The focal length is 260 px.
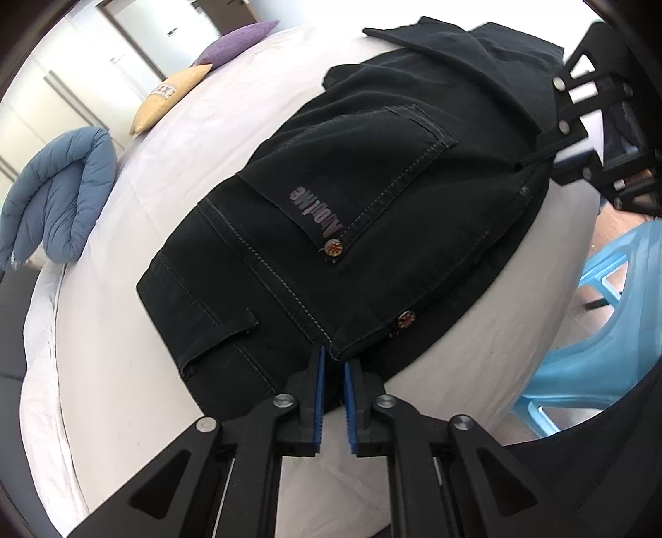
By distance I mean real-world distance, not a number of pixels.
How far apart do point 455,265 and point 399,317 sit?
1.62 inches

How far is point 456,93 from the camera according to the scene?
0.176 metres

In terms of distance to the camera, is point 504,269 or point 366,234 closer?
point 504,269

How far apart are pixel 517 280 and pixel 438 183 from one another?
0.256ft

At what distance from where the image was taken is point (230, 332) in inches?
5.46

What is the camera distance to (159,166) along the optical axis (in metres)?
0.365

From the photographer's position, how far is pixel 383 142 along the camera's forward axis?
156 millimetres

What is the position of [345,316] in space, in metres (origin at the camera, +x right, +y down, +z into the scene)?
(0.007, 0.018, 0.132)

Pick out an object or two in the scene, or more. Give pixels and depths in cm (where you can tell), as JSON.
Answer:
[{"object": "white bed", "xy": [123, 331], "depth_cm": 20.8}, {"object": "yellow pillow", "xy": [169, 99], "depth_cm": 66.4}, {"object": "rolled blue duvet", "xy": [57, 198]}, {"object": "purple pillow", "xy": [235, 45]}, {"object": "light blue plastic stool", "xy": [591, 347]}]

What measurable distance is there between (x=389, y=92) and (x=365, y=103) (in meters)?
0.033

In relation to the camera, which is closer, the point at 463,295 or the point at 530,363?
the point at 530,363

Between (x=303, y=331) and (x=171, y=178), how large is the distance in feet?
1.106

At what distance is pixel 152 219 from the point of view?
10.79 inches

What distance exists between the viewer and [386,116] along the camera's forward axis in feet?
0.561

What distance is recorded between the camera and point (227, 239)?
161mm

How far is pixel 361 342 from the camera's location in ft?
0.404

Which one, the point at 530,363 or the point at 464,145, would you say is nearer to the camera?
the point at 530,363

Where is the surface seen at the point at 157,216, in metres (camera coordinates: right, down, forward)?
(-0.230, -0.088, 0.270)
